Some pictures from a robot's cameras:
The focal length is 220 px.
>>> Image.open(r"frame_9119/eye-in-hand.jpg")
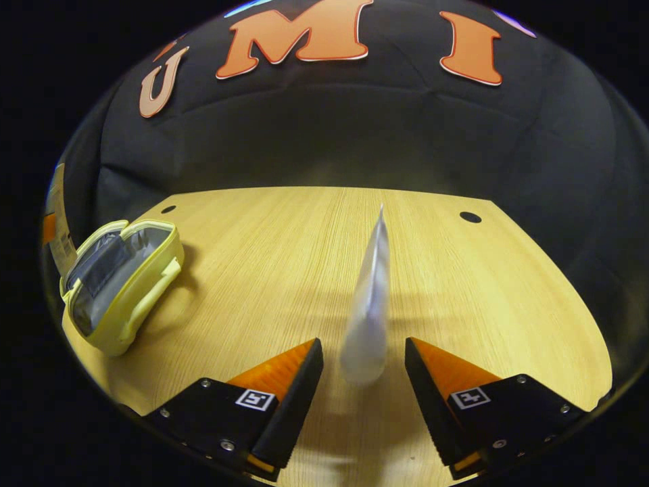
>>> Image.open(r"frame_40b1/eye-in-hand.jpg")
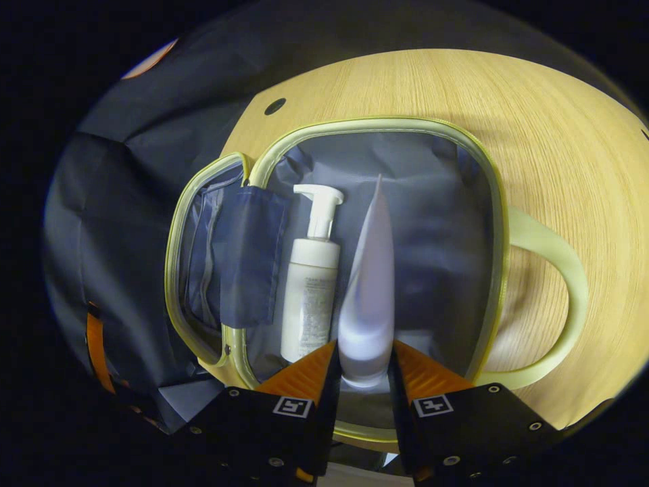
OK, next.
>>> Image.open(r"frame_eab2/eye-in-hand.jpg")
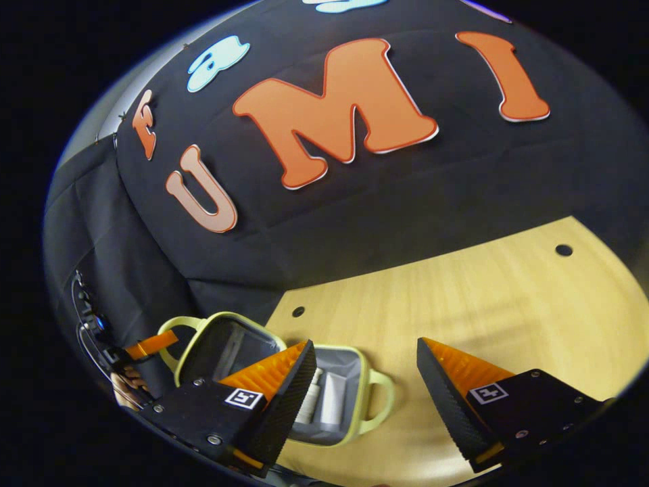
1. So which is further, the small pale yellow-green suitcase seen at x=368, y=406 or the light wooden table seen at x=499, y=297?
light wooden table
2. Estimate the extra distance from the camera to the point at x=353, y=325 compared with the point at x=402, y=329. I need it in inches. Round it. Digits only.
4
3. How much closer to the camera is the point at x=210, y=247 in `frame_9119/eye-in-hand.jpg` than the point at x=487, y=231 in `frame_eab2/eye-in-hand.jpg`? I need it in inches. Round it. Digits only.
5
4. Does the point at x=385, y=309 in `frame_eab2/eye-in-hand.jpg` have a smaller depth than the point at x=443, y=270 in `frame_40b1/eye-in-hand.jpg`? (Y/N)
N
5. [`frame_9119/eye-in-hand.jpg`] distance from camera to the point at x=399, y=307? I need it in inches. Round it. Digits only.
9
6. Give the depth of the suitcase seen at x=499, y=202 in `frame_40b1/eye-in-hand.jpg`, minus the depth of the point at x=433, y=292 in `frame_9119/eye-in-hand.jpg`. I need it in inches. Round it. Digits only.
-6
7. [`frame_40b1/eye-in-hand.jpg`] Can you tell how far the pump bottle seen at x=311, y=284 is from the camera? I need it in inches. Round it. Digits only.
7
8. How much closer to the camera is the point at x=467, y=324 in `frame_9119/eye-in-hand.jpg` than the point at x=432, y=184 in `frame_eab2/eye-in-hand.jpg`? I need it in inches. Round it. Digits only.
9
